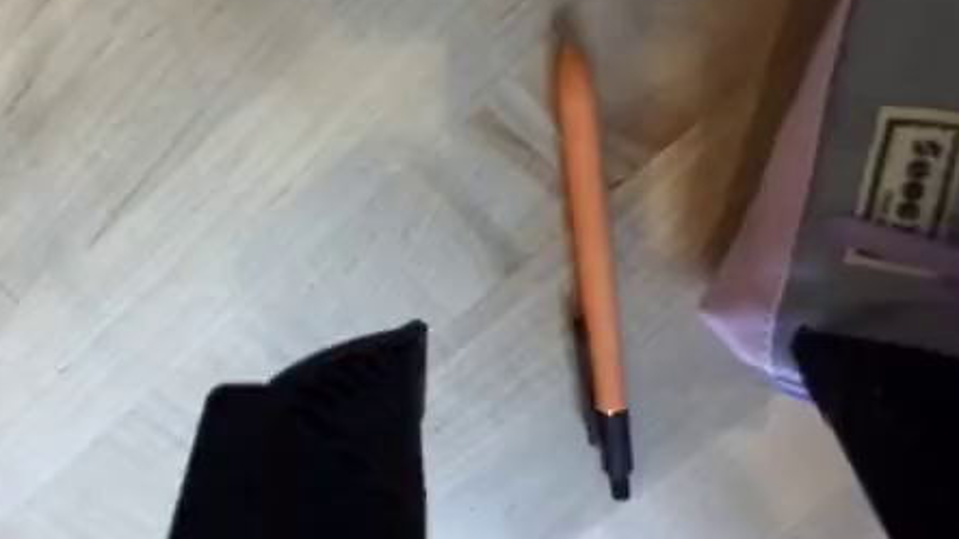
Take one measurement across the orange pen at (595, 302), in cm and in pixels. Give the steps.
Real size ≈ 15.0 cm
Edges: (570, 32), (613, 496)
Size in pixels = √((613 - 570)² + (496 - 32)²) = 466 px
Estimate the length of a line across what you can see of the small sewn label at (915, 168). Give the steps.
Real size ≈ 2.9 cm
Edges: (900, 230), (931, 109)
Size in pixels = √((931 - 900)² + (230 - 109)²) = 125 px
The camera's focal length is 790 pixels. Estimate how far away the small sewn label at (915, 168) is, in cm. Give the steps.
Depth = focal length × real size / size in pixels = 790 × 2.9 / 125 = 18.3 cm
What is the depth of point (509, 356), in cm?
25.7
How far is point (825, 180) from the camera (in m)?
0.203
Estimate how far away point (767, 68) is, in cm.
23.1
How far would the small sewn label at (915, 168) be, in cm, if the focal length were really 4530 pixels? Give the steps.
Depth = focal length × real size / size in pixels = 4530 × 2.9 / 125 = 105.1 cm
